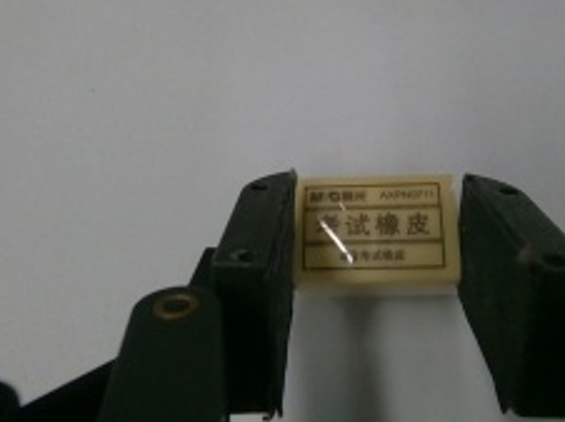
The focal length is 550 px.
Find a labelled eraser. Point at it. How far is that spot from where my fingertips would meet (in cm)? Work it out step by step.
Where the fingertips would meet: at (367, 208), depth ≈ 11.2 cm
Labelled eraser: at (373, 220), depth ≈ 9.2 cm
Forward = object depth − fingertip depth = 9.2 − 11.2 = -2.0 cm
Right of the fingertips ≈ 0.0 cm
Down from the fingertips ≈ 0.1 cm
Straight-line distance = √(forward² + right² + down²) = √((-2.0)² + 0.0² + 0.1²) = 2.0 cm
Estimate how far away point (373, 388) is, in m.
0.113
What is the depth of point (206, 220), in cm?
12.9
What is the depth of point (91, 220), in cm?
13.2
